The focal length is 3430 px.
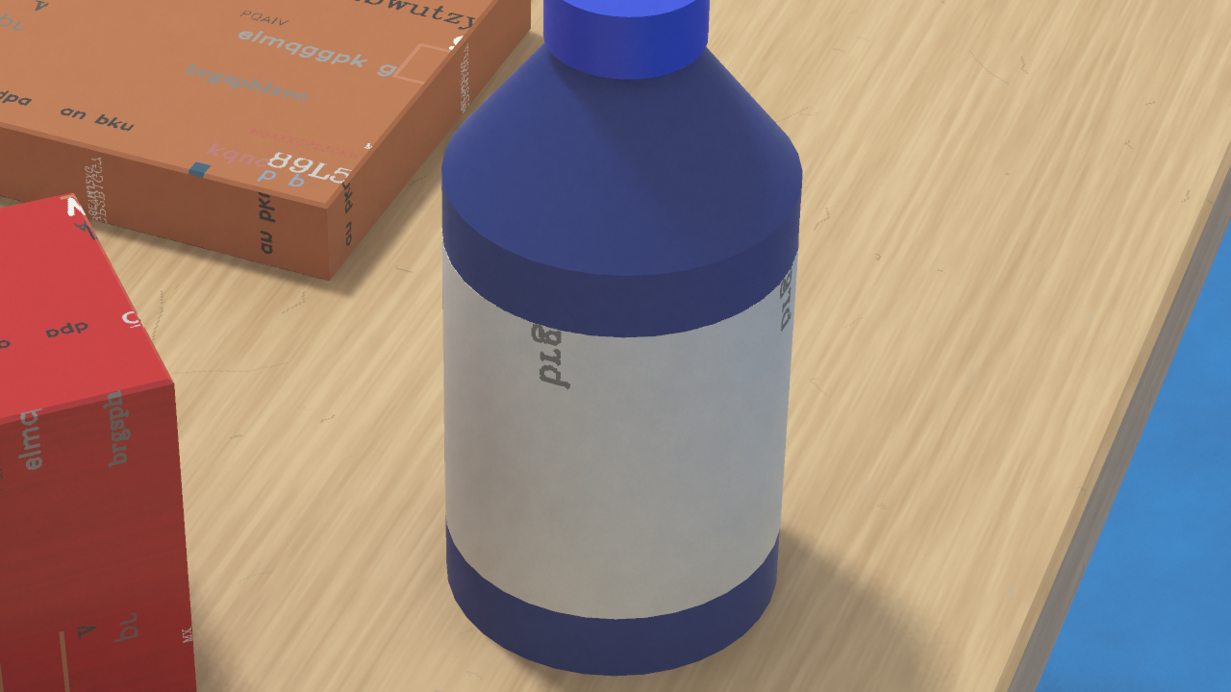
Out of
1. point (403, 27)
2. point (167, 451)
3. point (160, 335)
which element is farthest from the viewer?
point (403, 27)

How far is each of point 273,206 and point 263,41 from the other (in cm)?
6.3

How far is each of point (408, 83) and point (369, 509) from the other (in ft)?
0.431

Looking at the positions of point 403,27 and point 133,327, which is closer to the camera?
point 133,327

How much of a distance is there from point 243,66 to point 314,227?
5.9cm

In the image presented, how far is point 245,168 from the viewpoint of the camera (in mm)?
772

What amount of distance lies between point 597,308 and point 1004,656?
12.2cm

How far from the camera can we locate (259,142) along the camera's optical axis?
78.0 centimetres

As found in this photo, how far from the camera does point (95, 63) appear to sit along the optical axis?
0.805 meters

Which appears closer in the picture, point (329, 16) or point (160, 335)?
point (160, 335)

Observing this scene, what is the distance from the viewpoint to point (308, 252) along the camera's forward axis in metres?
0.771

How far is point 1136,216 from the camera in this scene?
80.1cm

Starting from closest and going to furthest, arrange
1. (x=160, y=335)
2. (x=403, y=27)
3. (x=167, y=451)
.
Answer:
1. (x=167, y=451)
2. (x=160, y=335)
3. (x=403, y=27)

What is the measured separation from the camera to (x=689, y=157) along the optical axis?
24.26 inches

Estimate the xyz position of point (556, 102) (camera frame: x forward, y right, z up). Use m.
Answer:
(0.617, -0.011, 0.044)

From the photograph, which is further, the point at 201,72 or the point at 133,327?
the point at 201,72

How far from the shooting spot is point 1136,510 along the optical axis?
168.7cm

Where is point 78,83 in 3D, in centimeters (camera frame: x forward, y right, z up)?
(79.9, -12.5, 6.1)

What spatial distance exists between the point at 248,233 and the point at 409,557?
0.110 metres

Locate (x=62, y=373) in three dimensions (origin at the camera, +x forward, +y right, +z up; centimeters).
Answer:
(61.9, -10.0, -0.5)

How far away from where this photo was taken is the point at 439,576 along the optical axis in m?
0.695

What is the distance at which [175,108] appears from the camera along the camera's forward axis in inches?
31.14

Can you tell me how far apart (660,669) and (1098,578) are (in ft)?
3.278
